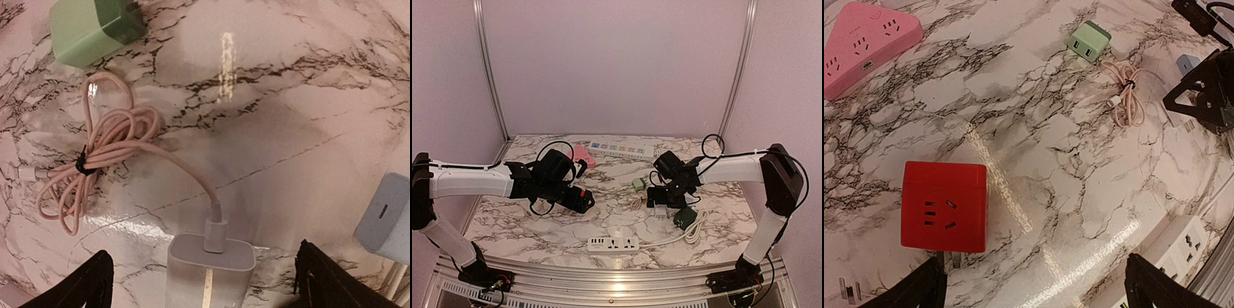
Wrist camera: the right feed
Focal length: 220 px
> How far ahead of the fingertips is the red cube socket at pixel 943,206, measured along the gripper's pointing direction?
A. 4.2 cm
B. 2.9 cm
A
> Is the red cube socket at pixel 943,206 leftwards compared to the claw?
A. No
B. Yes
B
